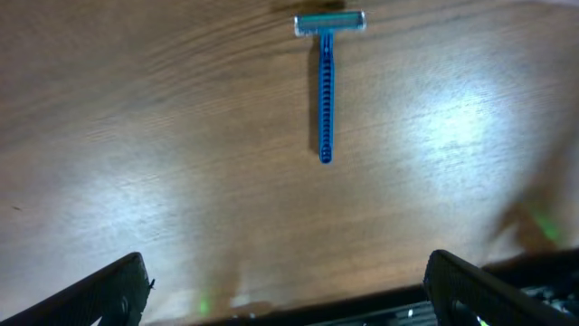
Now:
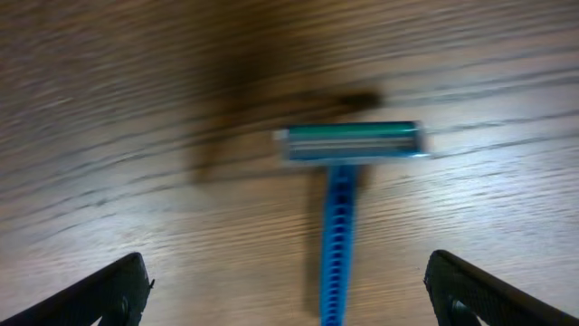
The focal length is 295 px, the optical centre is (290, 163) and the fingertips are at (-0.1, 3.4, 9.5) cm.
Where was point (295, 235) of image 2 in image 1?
[302, 92]
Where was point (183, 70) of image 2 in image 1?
out of view
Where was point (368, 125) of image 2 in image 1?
[339, 13]
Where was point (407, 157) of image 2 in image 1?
[358, 27]
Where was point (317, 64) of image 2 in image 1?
out of view
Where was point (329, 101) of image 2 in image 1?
[319, 5]
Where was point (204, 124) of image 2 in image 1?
[255, 21]
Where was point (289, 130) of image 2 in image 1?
[298, 17]
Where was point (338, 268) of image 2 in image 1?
[328, 113]
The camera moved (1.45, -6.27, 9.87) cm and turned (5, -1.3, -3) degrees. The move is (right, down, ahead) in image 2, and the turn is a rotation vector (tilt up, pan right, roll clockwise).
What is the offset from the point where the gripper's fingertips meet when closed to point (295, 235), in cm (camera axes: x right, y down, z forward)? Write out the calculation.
In image 1: (302, 92)
Lens distortion: small
Corrected for the turn = (302, 92) rotated by (-5, 1.3, 3) degrees = (311, 120)
Disparity in y = 120 - 235 = -115 px
Pixels from centre = 120 - 163 = -43 px
Depth = (focal length · move down - pixels from centre · move ahead) / disparity = (295 · (-6.27) - (-43) · 9.87) / (-115) = (-1849.65 - (-424.41)) / (-115) = -1425.24 / (-115) = 12.4 cm
Right of the camera = (x - centre x) · depth / focal length = (295 - 290) · 12.4 / 295 = 0.2 cm
Down from the camera = (y - centre y) · depth / focal length = (235 - 163) · 12.4 / 295 = 3.0 cm
Offset = (right, down, depth) - fingertips = (0.2, 3.0, 12.4) - (-0.1, 3.4, 9.5) = (0.3, -0.4, 2.9) cm
Would the fingertips close on that exact spot? no
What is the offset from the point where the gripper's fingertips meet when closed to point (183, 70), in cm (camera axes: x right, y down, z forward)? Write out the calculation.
In image 1: out of view, so can't triangulate
Depth by eye ≈ 8.9 cm
Right of the camera = (x - centre x) · depth / focal length = (183 - 290) · 8.9 / 295 = -3.2 cm
Down from the camera = (y - centre y) · depth / focal length = (70 - 163) · 8.9 / 295 = -2.8 cm
Offset = (right, down, depth) - fingertips = (-3.2, -2.8, 8.9) - (-0.1, 3.4, 9.5) = (-3.1, -6.2, -0.6) cm
Would the fingertips close on that exact spot? no
